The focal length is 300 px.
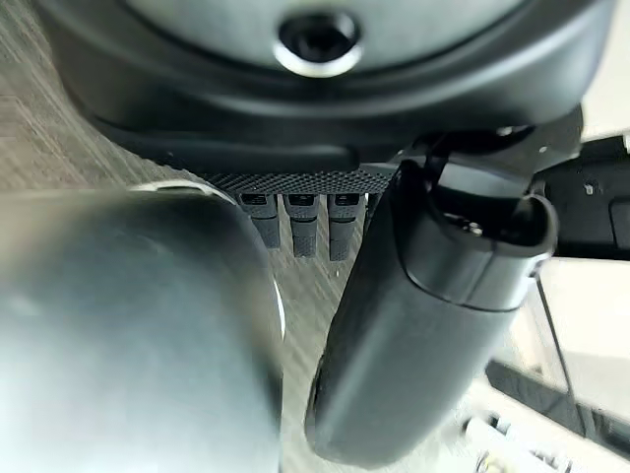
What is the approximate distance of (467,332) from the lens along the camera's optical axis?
0.06 meters

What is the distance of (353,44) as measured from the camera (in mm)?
44

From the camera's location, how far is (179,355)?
6.6cm

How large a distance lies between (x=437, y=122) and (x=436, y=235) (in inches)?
0.78

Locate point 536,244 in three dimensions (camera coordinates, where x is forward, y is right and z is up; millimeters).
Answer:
(54, 38, 1)

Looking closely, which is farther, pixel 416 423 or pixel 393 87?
pixel 416 423

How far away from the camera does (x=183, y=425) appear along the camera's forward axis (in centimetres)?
6.2

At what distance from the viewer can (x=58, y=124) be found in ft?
1.63

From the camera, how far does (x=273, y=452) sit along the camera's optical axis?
3.00 inches

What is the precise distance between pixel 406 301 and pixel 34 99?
685mm

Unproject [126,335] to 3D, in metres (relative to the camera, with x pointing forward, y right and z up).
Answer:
(0.061, -0.041, -0.018)

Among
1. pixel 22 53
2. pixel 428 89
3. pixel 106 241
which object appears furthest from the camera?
pixel 22 53

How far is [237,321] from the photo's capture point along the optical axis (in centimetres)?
8.1

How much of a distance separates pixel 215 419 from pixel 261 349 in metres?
0.02

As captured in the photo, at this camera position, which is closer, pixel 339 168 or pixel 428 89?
pixel 428 89

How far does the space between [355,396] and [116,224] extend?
0.07 meters

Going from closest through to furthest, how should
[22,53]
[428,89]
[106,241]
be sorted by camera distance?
[428,89] → [106,241] → [22,53]

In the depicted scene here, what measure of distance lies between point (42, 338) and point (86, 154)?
629mm

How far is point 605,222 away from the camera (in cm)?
34.5

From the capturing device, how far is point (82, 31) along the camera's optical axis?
1.62 inches

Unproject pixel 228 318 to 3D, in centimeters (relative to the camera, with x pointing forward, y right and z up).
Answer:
(7.9, -2.7, -1.9)

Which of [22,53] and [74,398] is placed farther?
[22,53]

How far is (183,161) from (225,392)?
2.10 inches
